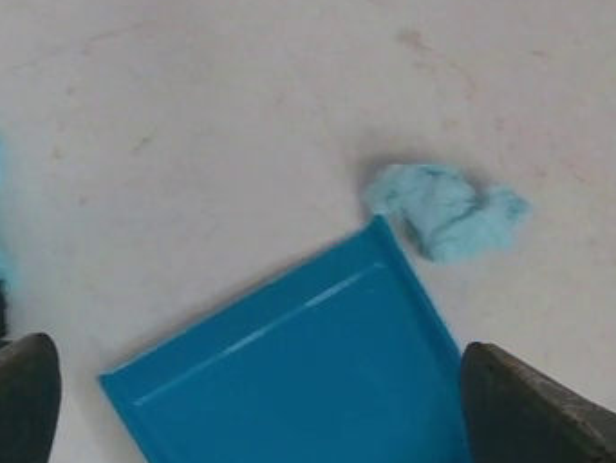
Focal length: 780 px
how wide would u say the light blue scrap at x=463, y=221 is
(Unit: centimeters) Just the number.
3.5
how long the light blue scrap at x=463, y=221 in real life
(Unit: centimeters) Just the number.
5.9
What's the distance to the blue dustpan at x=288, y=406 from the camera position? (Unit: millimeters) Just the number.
303
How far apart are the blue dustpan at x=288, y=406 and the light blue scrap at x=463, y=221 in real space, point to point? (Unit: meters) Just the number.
0.097
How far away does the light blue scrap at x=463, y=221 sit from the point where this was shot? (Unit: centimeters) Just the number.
29.3
